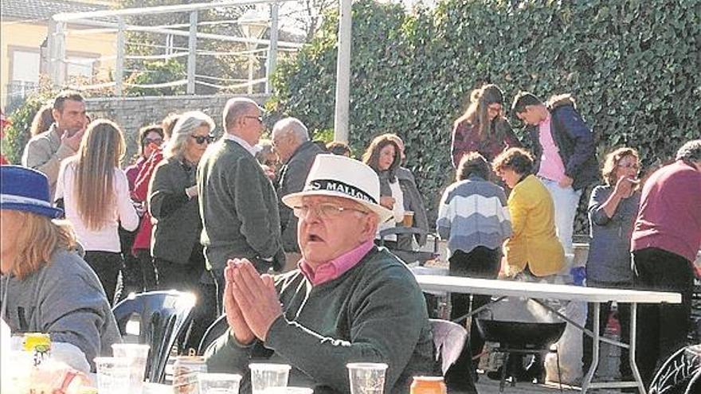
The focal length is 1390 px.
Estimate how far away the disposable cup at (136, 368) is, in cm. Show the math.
Edge pixels: (130, 343), (130, 393)
Real size ~ 12.9 cm
Size in the image = 393 - 343 = 50 px
Distance from the camera = focal length * real size / size in the image = 1390 * 12.9 / 50 = 358.6 cm
